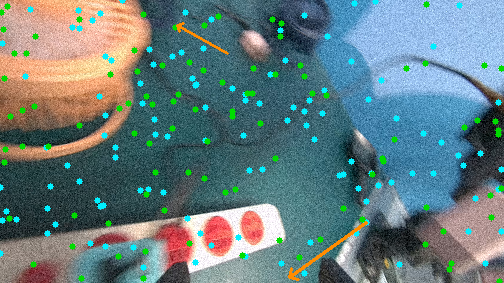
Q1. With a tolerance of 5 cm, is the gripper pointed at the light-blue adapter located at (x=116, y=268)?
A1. nope

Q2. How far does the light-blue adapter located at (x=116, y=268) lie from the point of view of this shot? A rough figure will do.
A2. 14 cm

